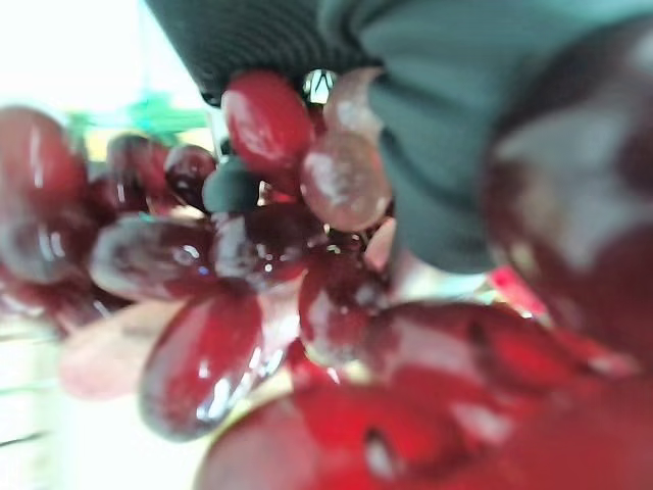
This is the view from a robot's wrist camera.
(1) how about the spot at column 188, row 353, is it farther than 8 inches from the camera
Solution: nope
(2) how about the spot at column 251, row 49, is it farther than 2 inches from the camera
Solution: yep
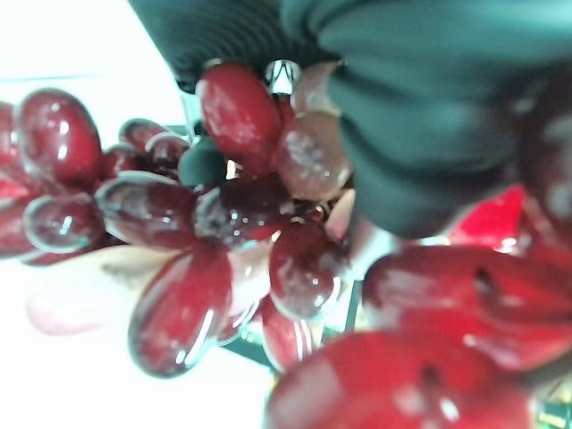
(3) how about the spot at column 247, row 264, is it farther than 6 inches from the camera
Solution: nope
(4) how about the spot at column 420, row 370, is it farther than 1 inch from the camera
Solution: yep
